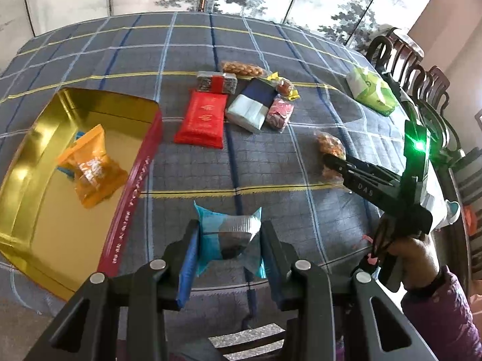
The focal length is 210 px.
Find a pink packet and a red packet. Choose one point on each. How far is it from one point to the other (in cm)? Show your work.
Pink packet: at (279, 112), depth: about 28.9 cm
Red packet: at (204, 119), depth: about 26.7 cm
Gap in the image plane: about 10.8 cm
Depth gap = 28.9 - 26.7 = 2.2 cm
Straight-line distance = sqrt(gap in the image plane^2 + depth gap^2) = sqrt(10.8^2 + 2.2^2) = 11.0 cm
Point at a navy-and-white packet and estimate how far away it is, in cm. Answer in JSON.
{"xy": [253, 105], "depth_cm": 29.4}
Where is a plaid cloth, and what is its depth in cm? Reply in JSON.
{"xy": [183, 47], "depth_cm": 36.7}
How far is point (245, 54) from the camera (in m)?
0.391
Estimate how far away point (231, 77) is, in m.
0.291
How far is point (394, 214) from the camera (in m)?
0.166
